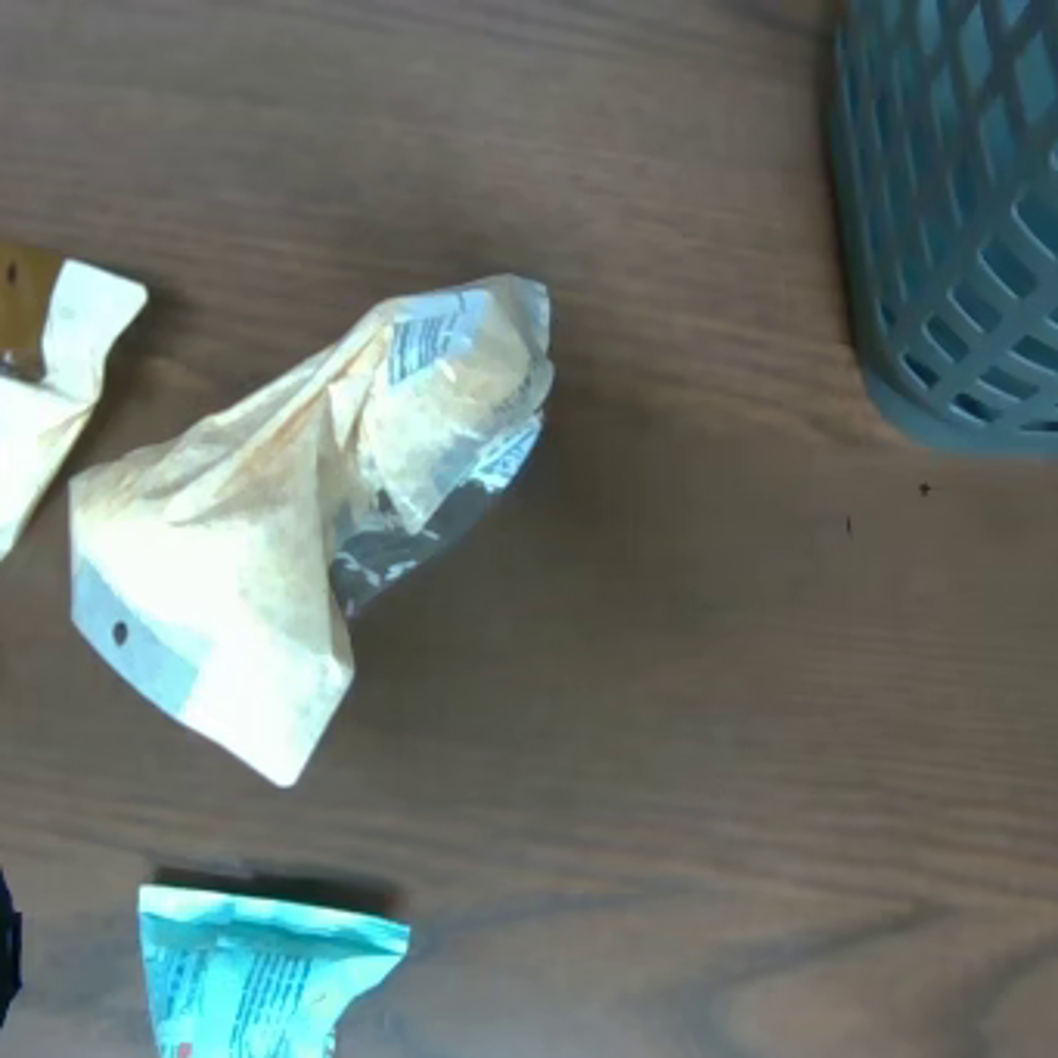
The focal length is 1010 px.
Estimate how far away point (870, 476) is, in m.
0.408
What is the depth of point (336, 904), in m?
0.339
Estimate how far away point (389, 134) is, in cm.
44.1
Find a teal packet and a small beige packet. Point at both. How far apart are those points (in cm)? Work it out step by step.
Teal packet: pixel (259, 963), depth ≈ 29.2 cm
Small beige packet: pixel (246, 529), depth ≈ 31.5 cm
Offset across the image ≈ 12.7 cm
Depth offset = 31.5 - 29.2 = 2.3 cm
Straight-line distance = sqrt(offset across the image^2 + depth offset^2) = sqrt(12.7^2 + 2.3^2) = 12.9 cm
